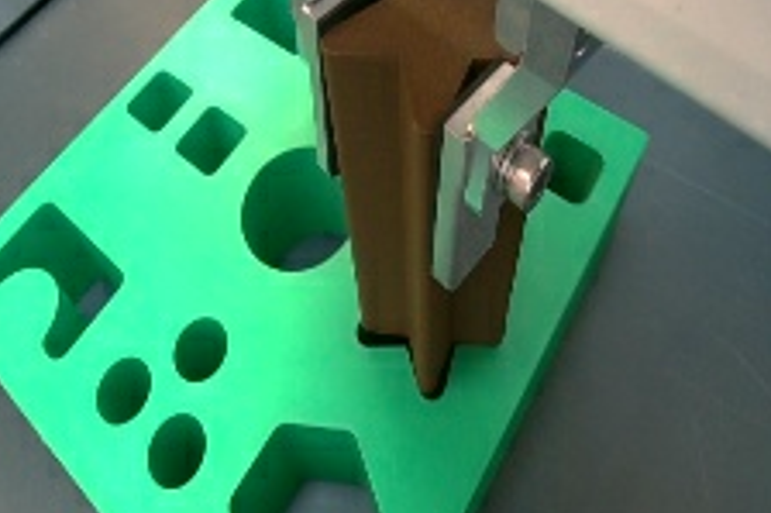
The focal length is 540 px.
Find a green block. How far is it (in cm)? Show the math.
Pixel: (146, 304)
Edges: (8, 211), (501, 458)
Apparent size = sqrt((501 - 8)^2 + (458 - 211)^2) = 551 px
Physical size: about 23.7 cm
Depth = focal length * physical size / apparent size = 540 * 23.7 / 551 = 23.2 cm
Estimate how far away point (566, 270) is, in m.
0.213
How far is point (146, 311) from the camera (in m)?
0.222
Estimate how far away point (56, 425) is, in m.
0.205
